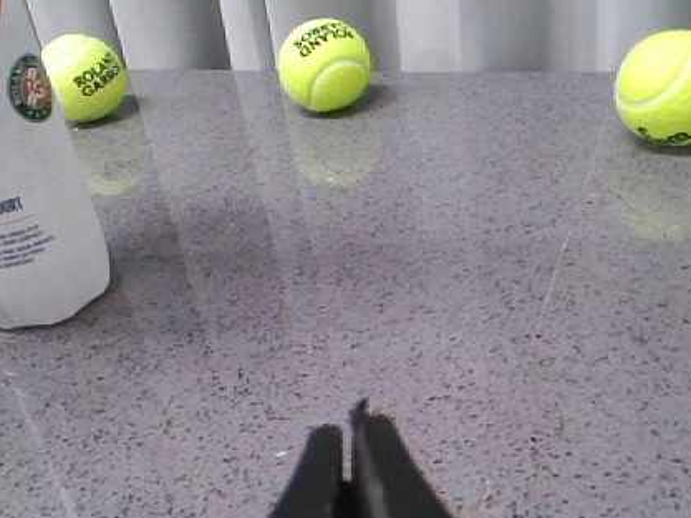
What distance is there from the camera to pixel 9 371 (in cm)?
38.0

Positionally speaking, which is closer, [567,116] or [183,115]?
[567,116]

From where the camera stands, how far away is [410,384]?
341mm

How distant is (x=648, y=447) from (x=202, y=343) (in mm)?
198

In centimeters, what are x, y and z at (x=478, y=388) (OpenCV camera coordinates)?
(5.4, 5.3, 33.4)

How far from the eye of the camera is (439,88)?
631 millimetres

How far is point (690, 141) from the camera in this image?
1.591ft

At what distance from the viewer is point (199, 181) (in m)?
0.538

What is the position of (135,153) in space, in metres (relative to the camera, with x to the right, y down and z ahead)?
(-0.152, -0.077, 0.589)

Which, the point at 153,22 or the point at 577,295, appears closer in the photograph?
the point at 577,295

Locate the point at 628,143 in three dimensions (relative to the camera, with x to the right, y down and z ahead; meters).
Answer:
(0.176, -0.072, 0.511)

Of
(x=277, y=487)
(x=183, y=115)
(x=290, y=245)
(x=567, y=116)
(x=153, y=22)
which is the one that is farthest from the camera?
(x=153, y=22)

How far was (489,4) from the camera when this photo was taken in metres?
0.635

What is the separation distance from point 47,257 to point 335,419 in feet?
0.537

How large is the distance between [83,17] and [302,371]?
55.7cm

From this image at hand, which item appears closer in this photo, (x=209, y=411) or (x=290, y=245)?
(x=209, y=411)

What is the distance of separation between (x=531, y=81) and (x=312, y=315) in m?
0.319

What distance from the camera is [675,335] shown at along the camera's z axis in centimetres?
34.8

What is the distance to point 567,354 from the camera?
1.134 feet

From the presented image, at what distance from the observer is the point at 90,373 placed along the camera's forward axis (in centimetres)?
37.2

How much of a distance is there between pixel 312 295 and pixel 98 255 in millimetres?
110

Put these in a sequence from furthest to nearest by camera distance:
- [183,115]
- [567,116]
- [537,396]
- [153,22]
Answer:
[153,22]
[183,115]
[567,116]
[537,396]

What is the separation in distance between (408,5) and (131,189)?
278 mm
